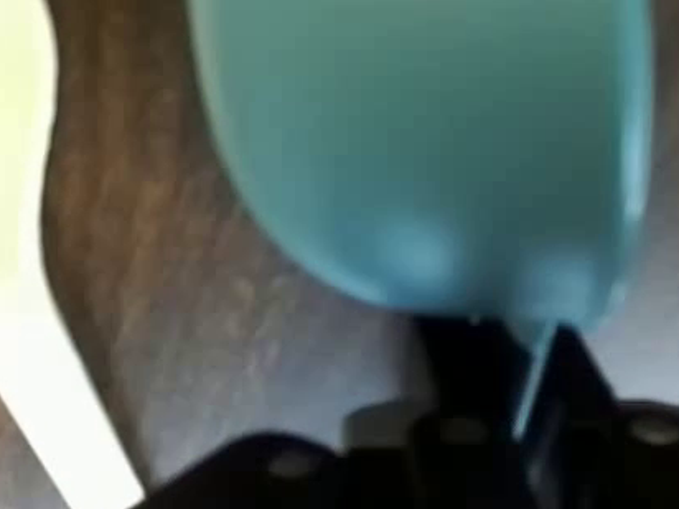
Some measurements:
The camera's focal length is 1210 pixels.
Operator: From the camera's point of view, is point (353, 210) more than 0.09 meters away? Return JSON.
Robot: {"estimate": true}
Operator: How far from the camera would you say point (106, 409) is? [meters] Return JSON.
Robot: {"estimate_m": 0.183}
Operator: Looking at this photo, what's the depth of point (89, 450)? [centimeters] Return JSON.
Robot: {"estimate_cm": 17.8}
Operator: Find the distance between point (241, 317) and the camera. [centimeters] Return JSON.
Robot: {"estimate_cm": 17.5}
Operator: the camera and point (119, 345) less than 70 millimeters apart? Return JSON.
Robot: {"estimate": false}
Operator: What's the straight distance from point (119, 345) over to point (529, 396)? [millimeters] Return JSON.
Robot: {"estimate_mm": 62}
